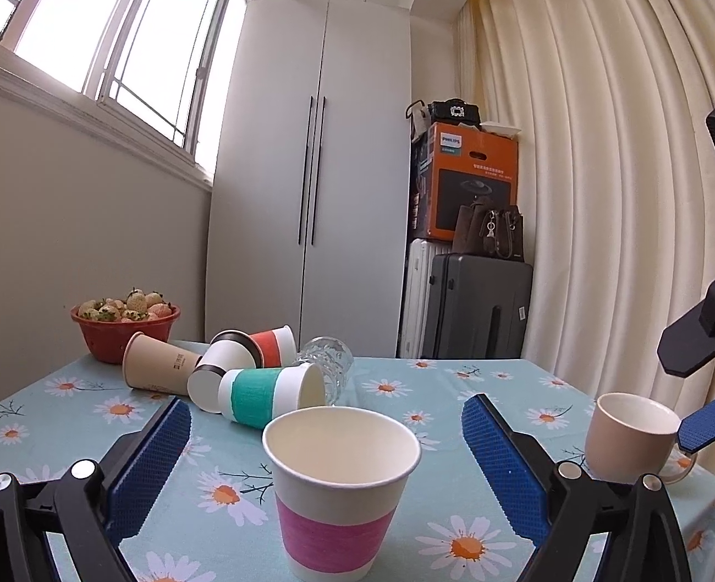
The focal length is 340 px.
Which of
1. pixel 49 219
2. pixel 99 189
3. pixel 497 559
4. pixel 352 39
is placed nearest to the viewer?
pixel 497 559

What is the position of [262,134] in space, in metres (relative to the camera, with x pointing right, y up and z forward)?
(-0.471, 0.811, 1.569)

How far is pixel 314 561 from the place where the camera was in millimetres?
130

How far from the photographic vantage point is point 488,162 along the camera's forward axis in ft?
4.62

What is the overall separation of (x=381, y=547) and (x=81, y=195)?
0.95 metres

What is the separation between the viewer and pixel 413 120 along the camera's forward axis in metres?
1.58

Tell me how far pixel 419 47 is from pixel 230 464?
2299mm

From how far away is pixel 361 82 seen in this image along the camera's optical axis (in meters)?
1.59

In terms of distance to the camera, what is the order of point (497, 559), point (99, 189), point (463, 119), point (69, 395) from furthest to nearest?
point (463, 119) → point (99, 189) → point (69, 395) → point (497, 559)

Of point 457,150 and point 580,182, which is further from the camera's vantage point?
point 457,150

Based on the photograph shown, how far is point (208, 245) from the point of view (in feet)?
5.26

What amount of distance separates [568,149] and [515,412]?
1.13 metres

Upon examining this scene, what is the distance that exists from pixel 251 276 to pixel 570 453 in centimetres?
158.1

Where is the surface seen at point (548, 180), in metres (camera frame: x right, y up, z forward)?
(0.768, 0.442, 1.160)

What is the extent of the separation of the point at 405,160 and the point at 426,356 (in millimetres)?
980

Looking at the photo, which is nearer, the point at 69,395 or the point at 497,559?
the point at 497,559

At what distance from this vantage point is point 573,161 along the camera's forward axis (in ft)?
3.26

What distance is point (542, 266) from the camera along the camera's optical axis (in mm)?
1199

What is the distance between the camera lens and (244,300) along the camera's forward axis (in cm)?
165.4

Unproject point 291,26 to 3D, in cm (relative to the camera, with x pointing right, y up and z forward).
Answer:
(-34.1, 153.8, 150.6)

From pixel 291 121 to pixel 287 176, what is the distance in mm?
301

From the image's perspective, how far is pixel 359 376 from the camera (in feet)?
1.62

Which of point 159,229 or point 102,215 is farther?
point 159,229
